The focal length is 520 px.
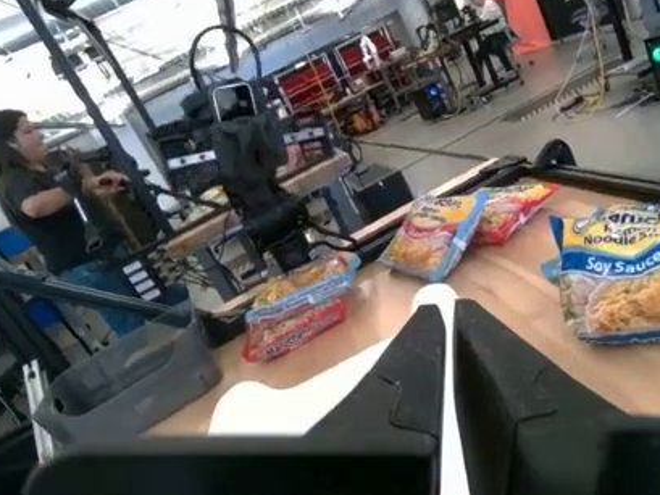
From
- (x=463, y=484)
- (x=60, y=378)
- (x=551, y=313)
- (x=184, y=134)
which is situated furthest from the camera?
(x=60, y=378)

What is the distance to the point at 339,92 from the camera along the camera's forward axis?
188.49 inches

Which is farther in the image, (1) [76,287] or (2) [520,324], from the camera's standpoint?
(1) [76,287]

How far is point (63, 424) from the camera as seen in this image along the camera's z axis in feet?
1.988

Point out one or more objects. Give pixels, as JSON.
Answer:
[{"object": "person", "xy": [37, 194]}]

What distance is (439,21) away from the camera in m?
4.749

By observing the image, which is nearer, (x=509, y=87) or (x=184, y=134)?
(x=184, y=134)

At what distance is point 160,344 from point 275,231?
214 millimetres

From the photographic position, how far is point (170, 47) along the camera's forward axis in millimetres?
4482

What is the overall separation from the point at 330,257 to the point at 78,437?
1.165 feet

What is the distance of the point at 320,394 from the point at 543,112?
423.6cm

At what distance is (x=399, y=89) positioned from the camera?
4.867 m

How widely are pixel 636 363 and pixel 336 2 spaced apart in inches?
190.24

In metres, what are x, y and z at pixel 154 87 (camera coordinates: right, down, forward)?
(-1.389, -1.278, 4.324)

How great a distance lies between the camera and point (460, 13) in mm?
4696

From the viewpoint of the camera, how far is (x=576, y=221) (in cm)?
39.8

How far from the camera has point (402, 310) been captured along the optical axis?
56.4 centimetres

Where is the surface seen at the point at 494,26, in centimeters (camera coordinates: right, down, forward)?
(151.0, -202.8, 461.5)
